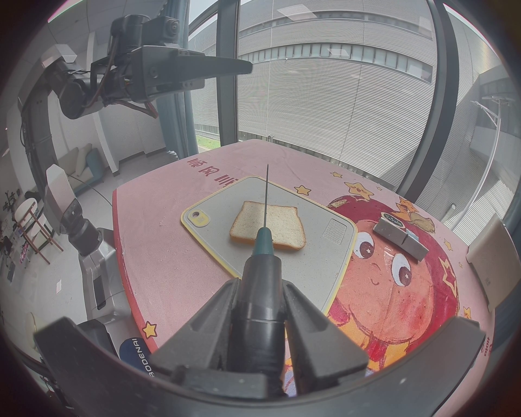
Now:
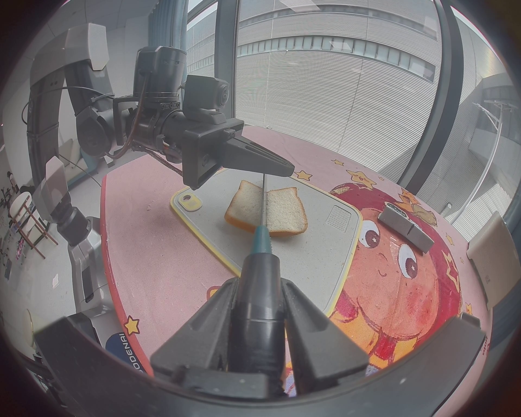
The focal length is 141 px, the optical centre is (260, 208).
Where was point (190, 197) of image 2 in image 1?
[198, 214]
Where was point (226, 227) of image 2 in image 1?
[232, 242]
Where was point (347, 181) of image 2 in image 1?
[344, 194]
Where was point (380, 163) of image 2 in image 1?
[382, 167]
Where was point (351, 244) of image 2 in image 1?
[345, 256]
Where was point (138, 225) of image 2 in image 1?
[152, 240]
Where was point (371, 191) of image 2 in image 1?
[368, 203]
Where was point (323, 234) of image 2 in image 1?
[319, 247]
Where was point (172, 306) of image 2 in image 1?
[186, 312]
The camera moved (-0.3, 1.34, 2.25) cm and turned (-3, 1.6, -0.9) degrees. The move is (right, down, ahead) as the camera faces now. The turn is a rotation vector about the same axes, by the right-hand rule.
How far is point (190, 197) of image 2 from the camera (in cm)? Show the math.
Match in image 1: (198, 214)
Lens distortion: small
Without the rotation = (198, 214) rotated by (3, -1.6, 0.9) degrees = (193, 206)
Disparity in y = 206 - 197 = 9 px, too small to triangulate
Estimated depth ≈ 20.1 cm
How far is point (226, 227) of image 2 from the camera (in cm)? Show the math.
Match in image 1: (232, 242)
Lens distortion: small
Without the rotation = (232, 242) rotated by (3, -1.6, 0.9) degrees = (228, 234)
Disparity in y = 234 - 227 = 7 px, too small to triangulate
Estimated depth ≈ 16.8 cm
